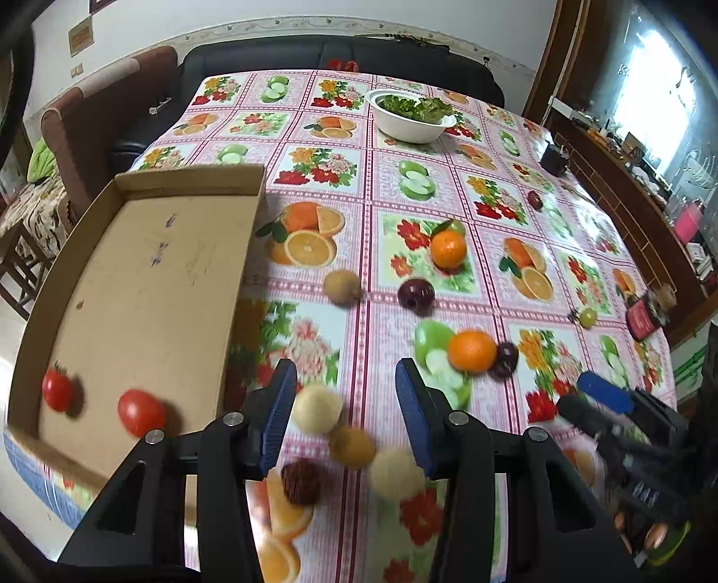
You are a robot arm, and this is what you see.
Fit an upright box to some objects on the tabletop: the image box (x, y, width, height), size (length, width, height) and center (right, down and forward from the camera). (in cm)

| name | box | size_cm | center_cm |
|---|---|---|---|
| orange fruit | [447, 330, 50, 44] | [3.5, 2.5, 3.0] | [7.9, 4.6, 18.6] |
| dark red fruit | [398, 278, 37, 36] | [2.7, 2.0, 2.0] | [4.3, 0.4, 21.4] |
| orange fruit | [430, 229, 37, 40] | [2.8, 2.8, 2.9] | [7.8, -3.5, 24.0] |

